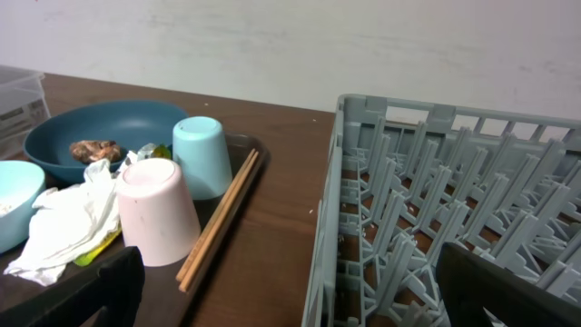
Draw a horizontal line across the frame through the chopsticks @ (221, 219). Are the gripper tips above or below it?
below
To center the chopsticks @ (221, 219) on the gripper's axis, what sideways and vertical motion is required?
left: 7.4 cm, then down: 11.8 cm
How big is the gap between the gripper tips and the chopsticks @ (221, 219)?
23.7 cm
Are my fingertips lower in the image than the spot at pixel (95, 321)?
no
